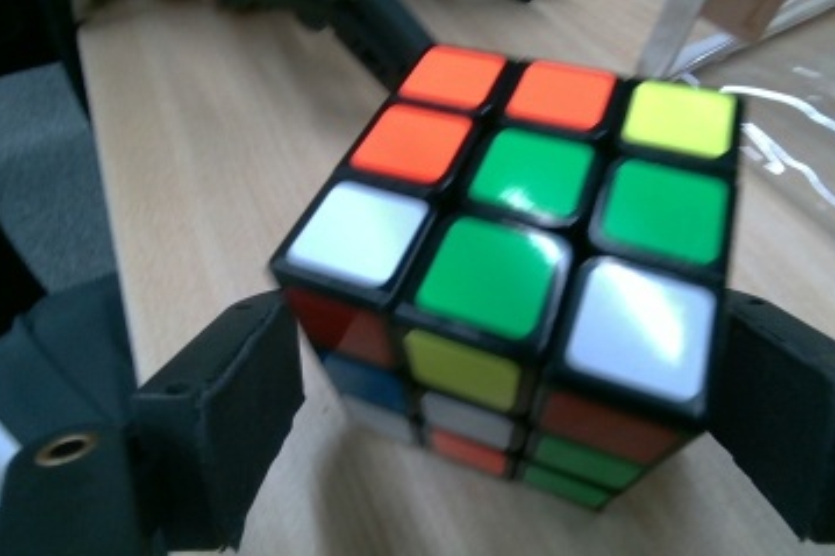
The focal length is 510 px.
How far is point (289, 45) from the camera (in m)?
0.20
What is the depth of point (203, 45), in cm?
19.9
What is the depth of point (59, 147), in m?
1.04
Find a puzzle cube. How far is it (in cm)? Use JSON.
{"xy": [498, 264], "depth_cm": 6.3}
